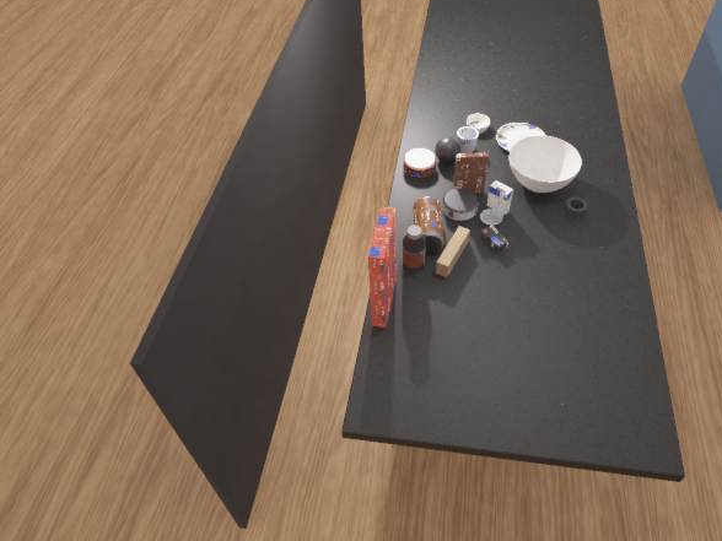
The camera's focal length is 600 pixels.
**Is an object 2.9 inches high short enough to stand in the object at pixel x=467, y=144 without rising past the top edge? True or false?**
false

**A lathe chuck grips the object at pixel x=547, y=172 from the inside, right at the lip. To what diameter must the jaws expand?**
around 6.8 inches

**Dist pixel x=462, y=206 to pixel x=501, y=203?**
around 3.7 inches

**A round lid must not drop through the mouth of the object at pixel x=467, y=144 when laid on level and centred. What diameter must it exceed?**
around 1.9 inches

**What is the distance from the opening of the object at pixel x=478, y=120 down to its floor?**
around 1.0 inches

